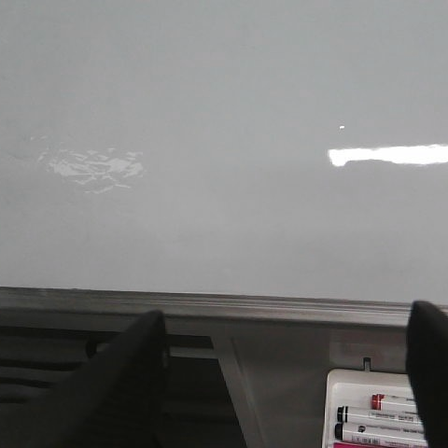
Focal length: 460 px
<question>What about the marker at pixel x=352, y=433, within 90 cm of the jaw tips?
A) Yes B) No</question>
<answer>A</answer>
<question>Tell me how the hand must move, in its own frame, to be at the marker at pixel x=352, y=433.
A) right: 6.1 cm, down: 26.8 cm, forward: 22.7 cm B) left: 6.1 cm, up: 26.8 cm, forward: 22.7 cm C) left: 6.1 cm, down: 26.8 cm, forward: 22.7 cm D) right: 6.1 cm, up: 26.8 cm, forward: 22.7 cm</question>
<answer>A</answer>
